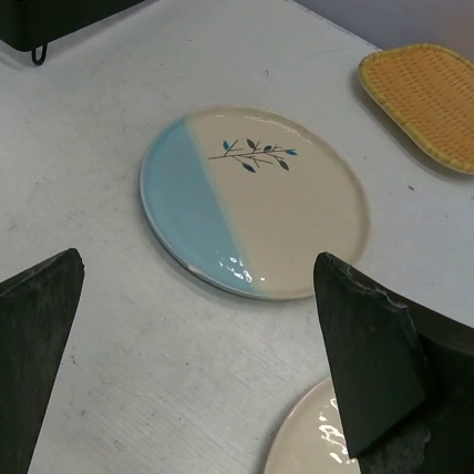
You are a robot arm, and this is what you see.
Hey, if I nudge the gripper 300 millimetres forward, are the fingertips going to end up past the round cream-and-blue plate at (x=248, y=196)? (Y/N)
Y.
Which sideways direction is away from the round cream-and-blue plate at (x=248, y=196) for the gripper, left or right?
Left.
